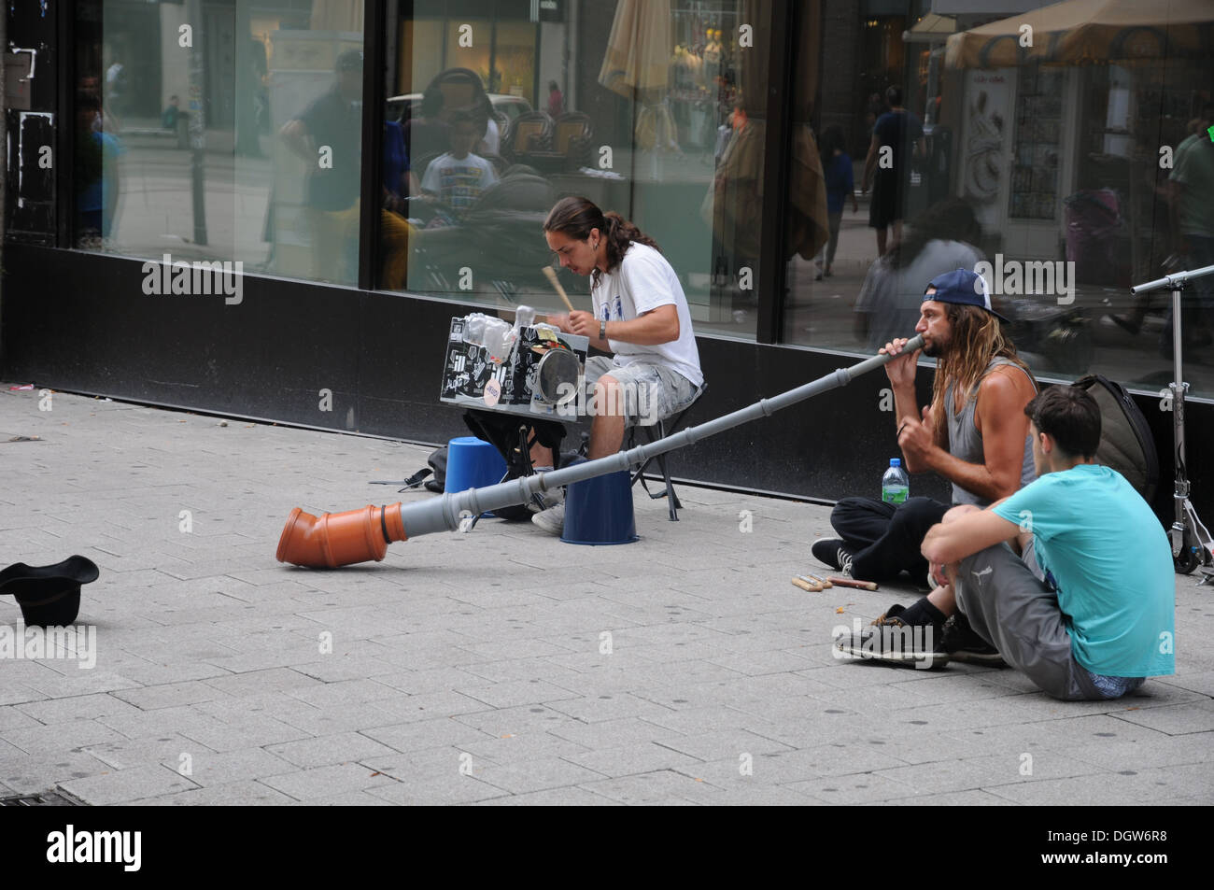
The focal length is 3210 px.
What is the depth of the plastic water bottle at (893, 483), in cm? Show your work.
Edge pixels: (896, 457), (895, 505)
Actual size ≈ 22.4 cm
Apparent size = √((896 − 895)² + (505 − 457)²) = 48 px
Depth = focal length × actual size ÷ apparent size = 3210 × 22.4 ÷ 48 = 1498.0 cm
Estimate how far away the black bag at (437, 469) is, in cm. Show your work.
Edge pixels: (442, 446), (435, 492)
Actual size ≈ 23.5 cm
Apparent size = √((442 − 435)² + (492 − 446)²) = 47 px
Depth = focal length × actual size ÷ apparent size = 3210 × 23.5 ÷ 47 = 1605.0 cm
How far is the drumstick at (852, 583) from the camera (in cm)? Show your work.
Edge pixels: (826, 579), (878, 586)
Actual size ≈ 21.4 cm
Apparent size = √((878 − 826)² + (586 − 579)²) = 52 px
Depth = focal length × actual size ÷ apparent size = 3210 × 21.4 ÷ 52 = 1321.0 cm
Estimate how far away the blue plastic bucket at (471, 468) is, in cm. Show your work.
Edge pixels: (446, 466), (506, 466)
Actual size ≈ 28.5 cm
Apparent size = 506 − 446 = 60 px
Depth = focal length × actual size ÷ apparent size = 3210 × 28.5 ÷ 60 = 1524.8 cm
